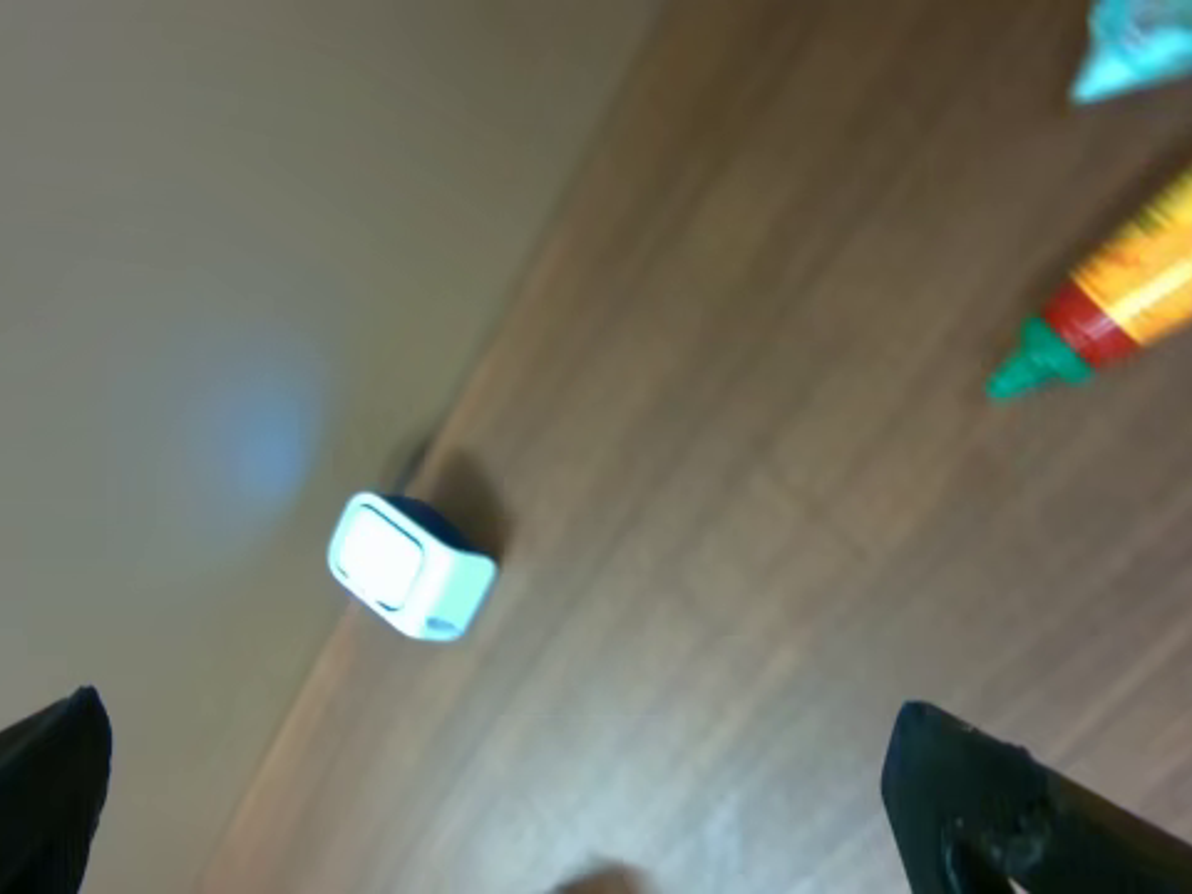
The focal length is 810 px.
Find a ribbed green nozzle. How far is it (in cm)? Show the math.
Location: (1046, 361)
Edges: (1010, 399), (1066, 342)
Size in the image = √((1066 - 1010)² + (399 - 342)²) = 80 px
Real size ≈ 3.9 cm
Depth = focal length × real size / size in the image = 810 × 3.9 / 80 = 39.5 cm
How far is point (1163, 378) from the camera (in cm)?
39.1
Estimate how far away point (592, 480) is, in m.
0.633
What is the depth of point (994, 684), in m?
0.423
